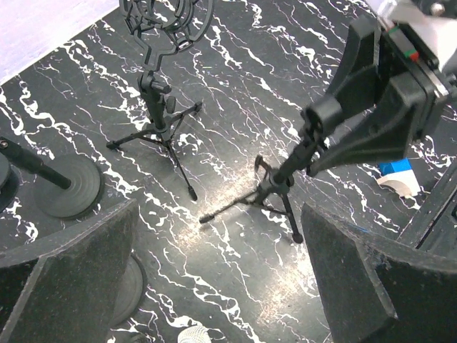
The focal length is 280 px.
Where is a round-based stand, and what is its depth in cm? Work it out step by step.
Position in the image: (72, 203)
Edge pixels: (54, 216), (84, 156)
Size in the image = √((84 − 54)² + (216 − 156)²) = 67 px
Real size ≈ 10.6 cm
Depth = focal length × real size / size in the image = 280 × 10.6 / 67 = 44.3 cm
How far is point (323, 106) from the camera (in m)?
0.251
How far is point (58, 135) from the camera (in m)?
0.490
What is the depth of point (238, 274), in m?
0.437
